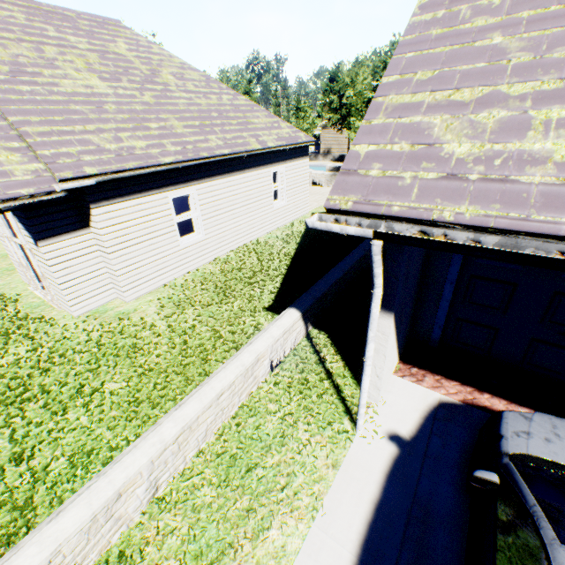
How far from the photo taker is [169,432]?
3.69 m

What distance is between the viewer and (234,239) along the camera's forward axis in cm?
1100

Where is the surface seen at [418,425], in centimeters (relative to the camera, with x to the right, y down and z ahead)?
(213, 223, 442)

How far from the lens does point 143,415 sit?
479 cm

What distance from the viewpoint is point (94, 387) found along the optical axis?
5406 millimetres

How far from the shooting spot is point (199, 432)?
13.6 ft

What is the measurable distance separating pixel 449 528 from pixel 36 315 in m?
9.96

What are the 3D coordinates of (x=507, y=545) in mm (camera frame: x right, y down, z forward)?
(1805, 2110, 2270)

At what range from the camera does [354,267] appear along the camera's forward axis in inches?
316

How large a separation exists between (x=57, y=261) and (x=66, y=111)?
3704 millimetres

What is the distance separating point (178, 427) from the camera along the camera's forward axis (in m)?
3.76

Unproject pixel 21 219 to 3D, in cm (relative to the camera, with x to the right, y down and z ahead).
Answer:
(-596, -144, 646)

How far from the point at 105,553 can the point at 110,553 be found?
0.20 feet

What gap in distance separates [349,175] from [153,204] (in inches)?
265

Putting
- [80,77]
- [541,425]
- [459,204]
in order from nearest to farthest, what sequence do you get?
[459,204], [541,425], [80,77]

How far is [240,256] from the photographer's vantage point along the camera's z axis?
10422mm

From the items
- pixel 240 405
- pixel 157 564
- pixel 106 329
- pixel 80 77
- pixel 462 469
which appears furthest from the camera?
pixel 80 77

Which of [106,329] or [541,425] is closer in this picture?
[541,425]

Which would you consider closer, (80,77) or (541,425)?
(541,425)

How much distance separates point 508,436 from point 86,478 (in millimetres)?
5412

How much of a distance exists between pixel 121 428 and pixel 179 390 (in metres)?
1.01

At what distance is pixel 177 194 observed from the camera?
851cm
